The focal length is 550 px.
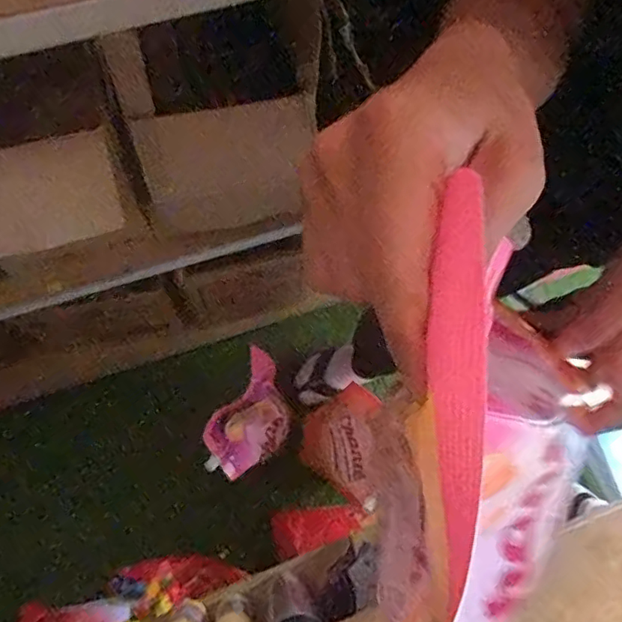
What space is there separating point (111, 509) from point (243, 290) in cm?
54.6

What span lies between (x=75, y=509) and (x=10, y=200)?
0.82 meters

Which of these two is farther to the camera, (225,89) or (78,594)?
(78,594)

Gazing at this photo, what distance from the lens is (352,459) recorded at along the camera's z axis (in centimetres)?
100.0

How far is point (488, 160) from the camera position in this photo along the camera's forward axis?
0.568ft

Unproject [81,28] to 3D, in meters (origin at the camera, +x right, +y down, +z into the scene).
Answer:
(-0.158, -0.194, 0.372)

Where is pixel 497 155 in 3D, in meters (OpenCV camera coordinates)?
(0.058, -0.048, 0.173)

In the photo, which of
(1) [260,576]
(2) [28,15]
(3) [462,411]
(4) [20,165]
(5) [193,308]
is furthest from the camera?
(5) [193,308]

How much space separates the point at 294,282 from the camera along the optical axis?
1044mm

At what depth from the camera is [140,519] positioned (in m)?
1.17

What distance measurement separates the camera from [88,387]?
1.14 meters

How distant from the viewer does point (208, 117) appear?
584 millimetres

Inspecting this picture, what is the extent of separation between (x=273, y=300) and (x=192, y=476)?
44.5cm

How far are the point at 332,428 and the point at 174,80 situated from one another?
70.7cm

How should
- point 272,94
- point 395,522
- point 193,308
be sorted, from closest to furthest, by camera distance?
point 395,522
point 272,94
point 193,308

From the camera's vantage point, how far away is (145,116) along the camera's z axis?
0.54 metres

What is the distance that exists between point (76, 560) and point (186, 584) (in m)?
0.25

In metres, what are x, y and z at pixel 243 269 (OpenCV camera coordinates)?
(-0.122, -0.075, 0.988)

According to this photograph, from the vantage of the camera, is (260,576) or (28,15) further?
(260,576)

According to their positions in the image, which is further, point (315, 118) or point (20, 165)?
point (315, 118)

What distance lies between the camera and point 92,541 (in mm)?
1131

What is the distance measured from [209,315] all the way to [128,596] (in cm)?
53.7

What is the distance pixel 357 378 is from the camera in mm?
1227
